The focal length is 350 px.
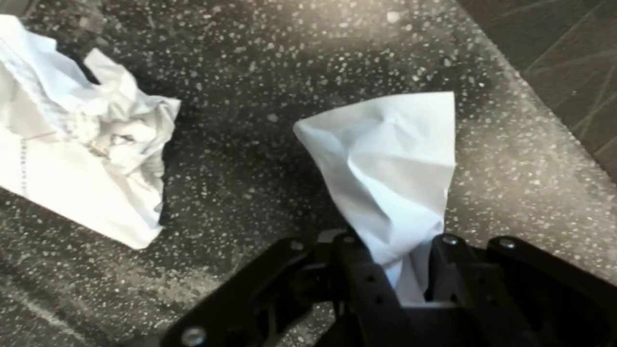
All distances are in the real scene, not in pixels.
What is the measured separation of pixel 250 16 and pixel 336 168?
0.284 feet

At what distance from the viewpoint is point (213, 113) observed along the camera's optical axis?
0.591 ft

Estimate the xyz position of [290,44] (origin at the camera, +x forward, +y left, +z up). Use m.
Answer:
(0.168, 0.009, 0.062)

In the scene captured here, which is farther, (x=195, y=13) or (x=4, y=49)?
(x=195, y=13)

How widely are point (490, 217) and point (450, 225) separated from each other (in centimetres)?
2.1

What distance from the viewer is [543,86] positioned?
0.573 ft

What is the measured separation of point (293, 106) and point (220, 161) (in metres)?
0.049

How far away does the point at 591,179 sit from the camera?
0.595 feet

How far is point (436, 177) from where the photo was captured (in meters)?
0.133

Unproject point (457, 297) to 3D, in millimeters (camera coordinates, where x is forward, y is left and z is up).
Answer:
(94, -39, -33)

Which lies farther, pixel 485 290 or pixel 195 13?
pixel 195 13

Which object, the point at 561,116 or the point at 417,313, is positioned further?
the point at 561,116

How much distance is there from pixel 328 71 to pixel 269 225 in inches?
3.49

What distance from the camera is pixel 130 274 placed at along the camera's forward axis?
213mm

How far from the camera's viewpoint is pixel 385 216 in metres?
0.127

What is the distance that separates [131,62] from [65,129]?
51 millimetres

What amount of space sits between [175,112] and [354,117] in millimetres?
78

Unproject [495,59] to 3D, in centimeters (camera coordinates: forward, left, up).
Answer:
(16.5, -8.7, 5.4)

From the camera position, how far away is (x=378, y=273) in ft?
0.321

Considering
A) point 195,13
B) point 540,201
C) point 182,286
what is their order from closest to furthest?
point 195,13 → point 540,201 → point 182,286

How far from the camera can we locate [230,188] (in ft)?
0.631

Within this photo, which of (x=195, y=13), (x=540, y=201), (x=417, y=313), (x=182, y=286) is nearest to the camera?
(x=417, y=313)

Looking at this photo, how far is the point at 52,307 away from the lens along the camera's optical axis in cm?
22.4
